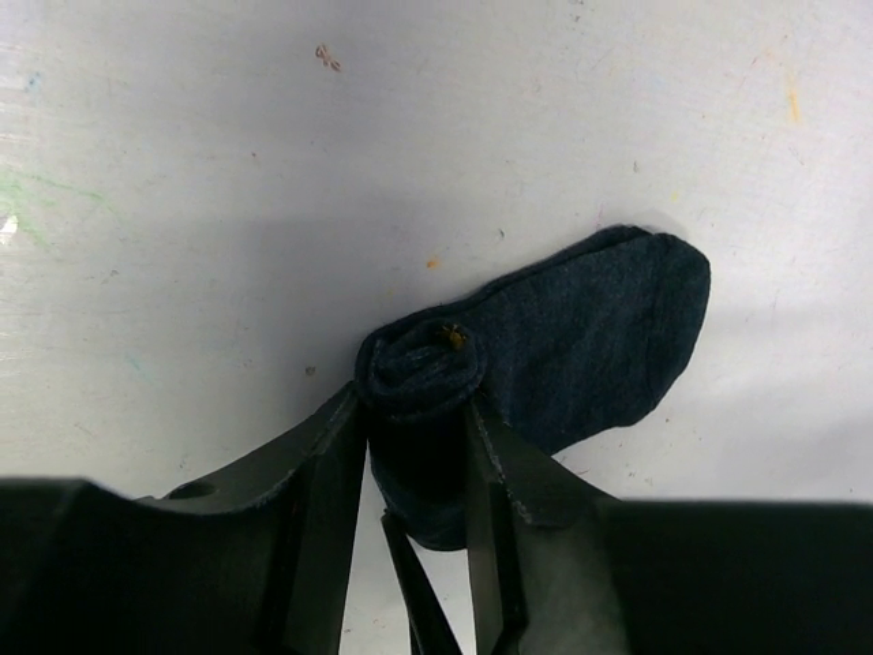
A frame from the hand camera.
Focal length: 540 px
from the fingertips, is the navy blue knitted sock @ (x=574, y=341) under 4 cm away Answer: no
